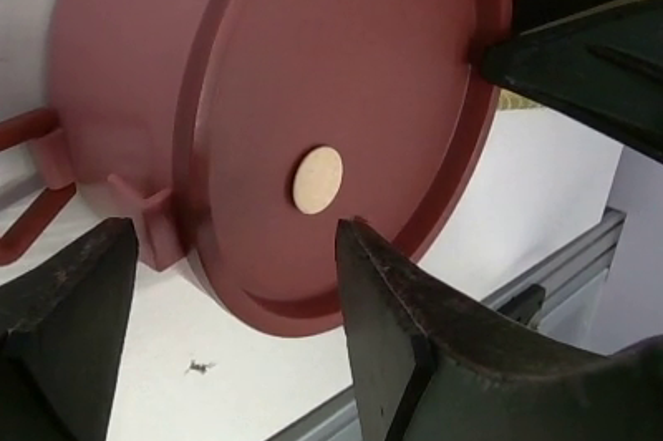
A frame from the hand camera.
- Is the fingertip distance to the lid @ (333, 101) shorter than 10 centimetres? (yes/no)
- Yes
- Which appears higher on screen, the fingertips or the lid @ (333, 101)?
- The lid @ (333, 101)
